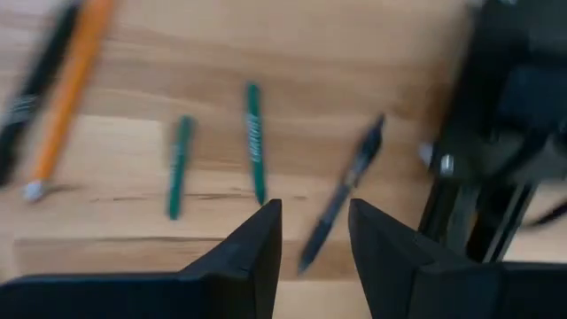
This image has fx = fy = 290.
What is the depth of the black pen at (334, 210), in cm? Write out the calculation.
True span ~ 14.4 cm
Opposite edges: (301, 272), (384, 117)
Span in the image = sqrt((384 - 301)**2 + (272 - 117)**2) = 176 px
Depth = focal length * true span / span in the image = 290 * 14.4 / 176 = 23.7 cm
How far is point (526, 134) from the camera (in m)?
0.168
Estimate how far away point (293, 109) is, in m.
0.190
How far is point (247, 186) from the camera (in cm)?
20.8
